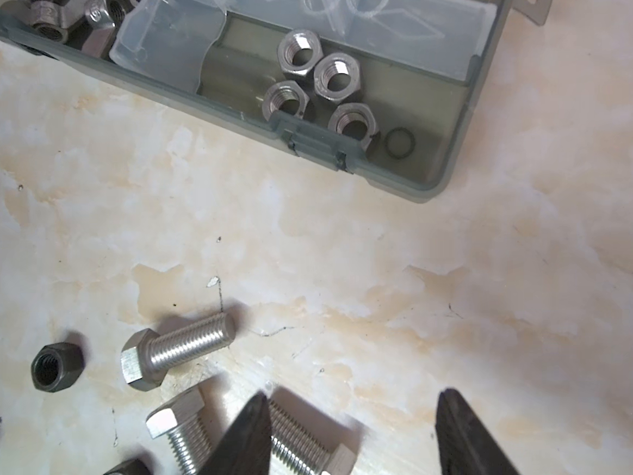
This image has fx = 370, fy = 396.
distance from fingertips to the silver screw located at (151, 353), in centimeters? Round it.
13 centimeters.
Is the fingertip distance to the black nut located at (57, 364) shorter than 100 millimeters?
Nope.
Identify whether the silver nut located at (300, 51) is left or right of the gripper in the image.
Left.
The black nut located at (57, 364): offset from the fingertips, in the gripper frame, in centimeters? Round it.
16 centimeters to the left / 8 centimeters down / 8 centimeters forward.
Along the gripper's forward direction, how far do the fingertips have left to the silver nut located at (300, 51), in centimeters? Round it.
15 centimeters.
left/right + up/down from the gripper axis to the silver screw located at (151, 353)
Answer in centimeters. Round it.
10 centimeters to the left / 5 centimeters down.
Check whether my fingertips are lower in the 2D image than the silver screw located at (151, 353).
Yep.
